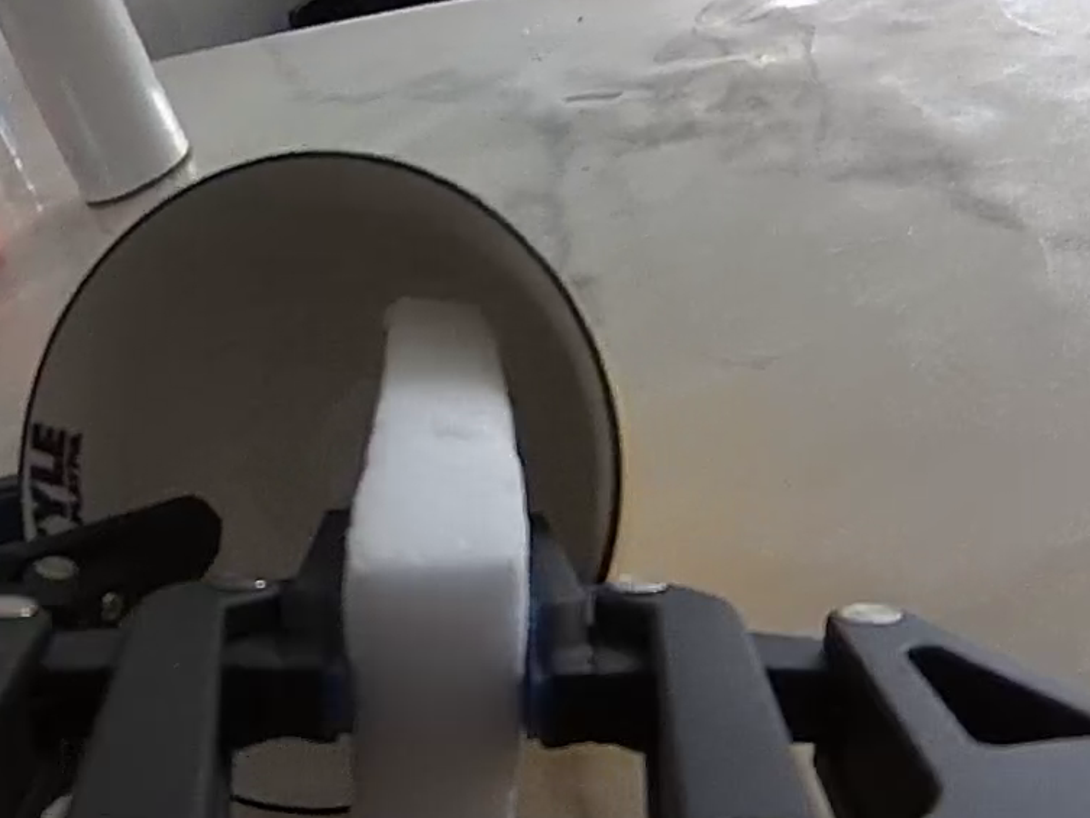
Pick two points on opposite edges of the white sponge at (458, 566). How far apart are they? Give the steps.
True size: about 1.6 cm
Opposite edges: (346, 566), (527, 566)
Size in the image = 527 - 346 = 181 px
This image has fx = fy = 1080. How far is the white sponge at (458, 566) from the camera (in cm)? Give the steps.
Distance from the camera = focal length * true size / size in the image = 1080 * 1.6 / 181 = 9.5 cm
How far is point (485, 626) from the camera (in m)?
0.093
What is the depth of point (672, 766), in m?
0.066
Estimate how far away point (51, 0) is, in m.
0.511
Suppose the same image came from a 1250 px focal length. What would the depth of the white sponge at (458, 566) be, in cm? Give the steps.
Distance from the camera = focal length * true size / size in the image = 1250 * 1.6 / 181 = 11.0 cm
